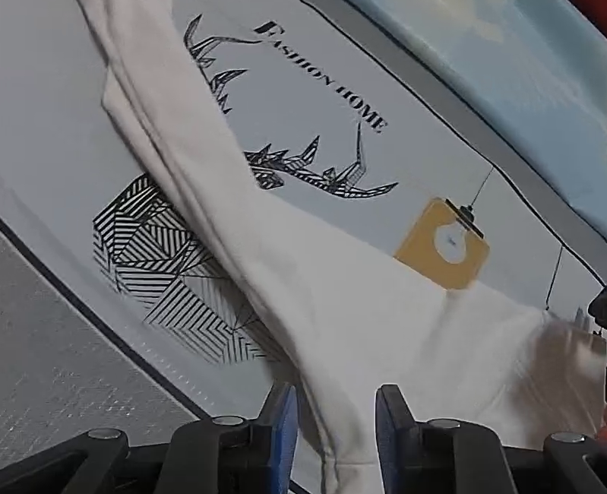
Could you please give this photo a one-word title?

Laundry

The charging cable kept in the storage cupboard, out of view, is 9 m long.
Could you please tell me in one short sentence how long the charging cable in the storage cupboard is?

The charging cable is 9 m long.

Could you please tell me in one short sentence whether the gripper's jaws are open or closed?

The gripper's jaws are open.

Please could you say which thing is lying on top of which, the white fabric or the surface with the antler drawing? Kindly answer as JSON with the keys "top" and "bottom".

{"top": "white fabric", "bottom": "surface with the antler drawing"}

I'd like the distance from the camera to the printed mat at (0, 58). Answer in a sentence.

The z-distance from the camera to the printed mat at (0, 58) is 0.296 meters.

